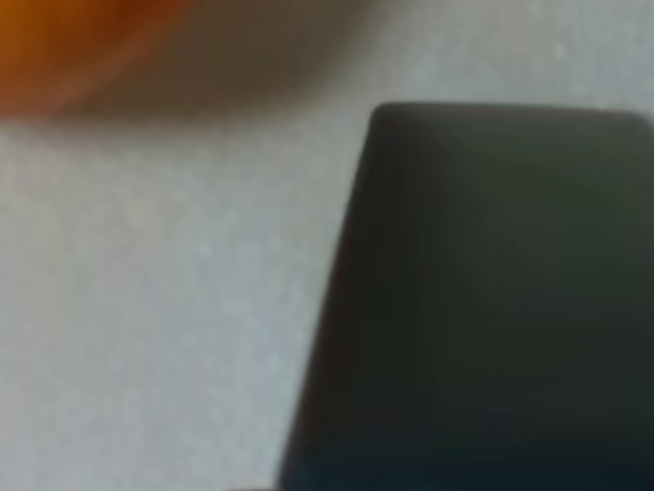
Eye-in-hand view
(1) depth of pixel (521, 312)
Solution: About 10.8cm
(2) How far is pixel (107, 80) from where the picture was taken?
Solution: About 16.4cm
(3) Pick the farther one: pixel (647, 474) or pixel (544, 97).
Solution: Pixel (544, 97)
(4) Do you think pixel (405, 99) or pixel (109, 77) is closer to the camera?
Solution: Pixel (109, 77)
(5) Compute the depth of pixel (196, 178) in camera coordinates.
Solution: About 19.8cm
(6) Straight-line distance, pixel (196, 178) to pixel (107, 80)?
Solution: About 3.6cm
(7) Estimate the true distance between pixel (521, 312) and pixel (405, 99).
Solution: About 8.8cm
